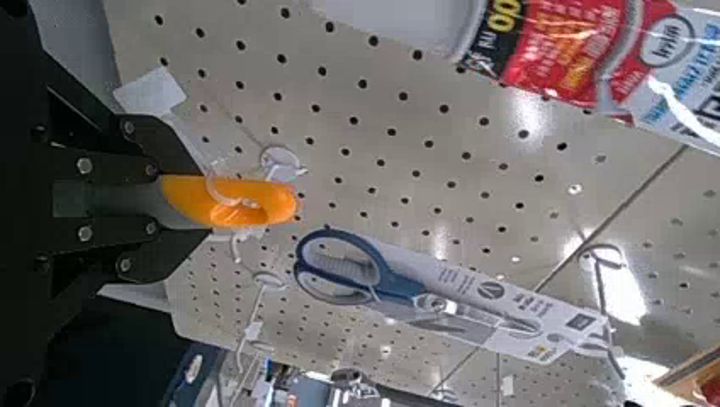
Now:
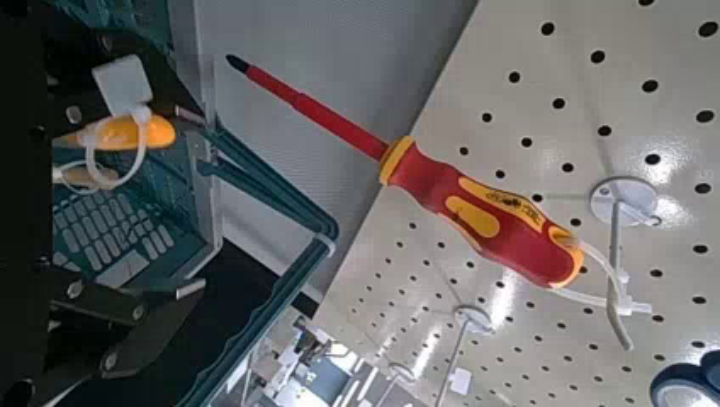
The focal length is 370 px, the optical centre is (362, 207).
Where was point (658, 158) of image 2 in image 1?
[276, 129]
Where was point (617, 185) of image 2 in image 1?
[269, 153]
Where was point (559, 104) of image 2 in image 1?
[205, 108]
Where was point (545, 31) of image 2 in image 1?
[164, 63]
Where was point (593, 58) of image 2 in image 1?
[201, 74]
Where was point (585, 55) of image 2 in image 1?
[194, 73]
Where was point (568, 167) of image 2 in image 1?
[238, 149]
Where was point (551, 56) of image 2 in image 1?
[177, 79]
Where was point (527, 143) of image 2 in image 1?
[206, 140]
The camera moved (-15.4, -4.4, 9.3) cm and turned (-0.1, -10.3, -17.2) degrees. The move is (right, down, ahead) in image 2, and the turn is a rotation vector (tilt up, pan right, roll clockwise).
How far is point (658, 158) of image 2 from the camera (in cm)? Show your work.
Match in image 1: (276, 129)
Lens distortion: small
Corrected for the turn = (276, 129) rotated by (0.1, 10.3, 17.2) degrees = (369, 118)
Shift in x = 369 - 658 = -289 px
Pixels from centre = 369 - 362 = 7 px
Depth = (focal length * move right - pixels from centre * move ahead) / shift = (370 * (-15.4) - 7 * 9.3) / (-289) = (-5698 - 65.1) / (-289) = -5763.1 / (-289) = 19.9 cm
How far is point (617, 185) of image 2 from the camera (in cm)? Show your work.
Match in image 1: (269, 153)
Lens distortion: small
Corrected for the turn = (269, 153) rotated by (0.1, 10.3, 17.2) degrees = (356, 139)
Shift in x = 356 - 617 = -261 px
Pixels from centre = 356 - 362 = -6 px
Depth = (focal length * move right - pixels from centre * move ahead) / shift = (370 * (-15.4) - (-6) * 9.3) / (-261) = (-5698 - (-55.8)) / (-261) = -5642.2 / (-261) = 21.6 cm
